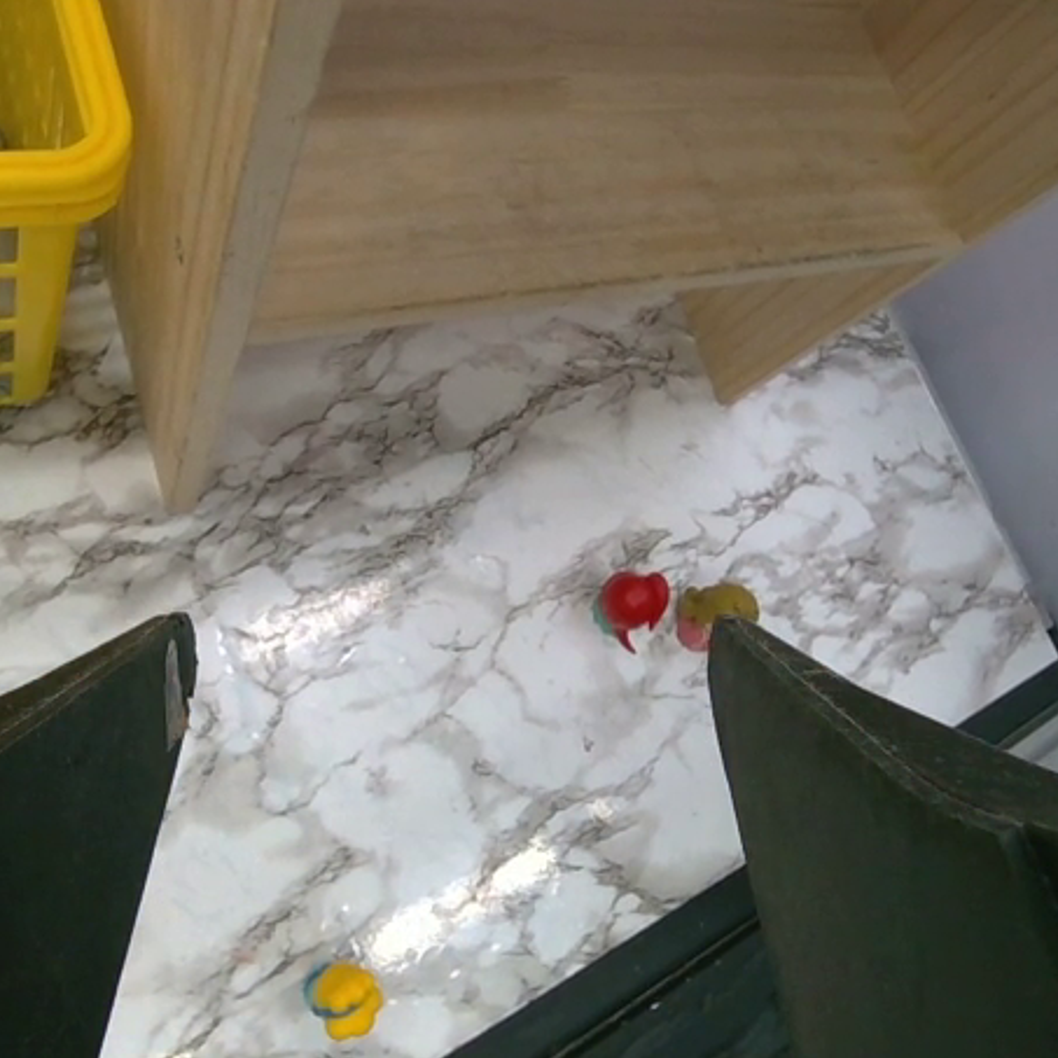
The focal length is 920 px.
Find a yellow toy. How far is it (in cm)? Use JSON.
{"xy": [344, 996], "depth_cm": 41.3}
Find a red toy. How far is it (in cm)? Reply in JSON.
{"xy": [634, 599], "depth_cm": 53.1}
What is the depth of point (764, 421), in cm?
67.1
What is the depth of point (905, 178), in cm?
46.4
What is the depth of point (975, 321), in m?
0.743
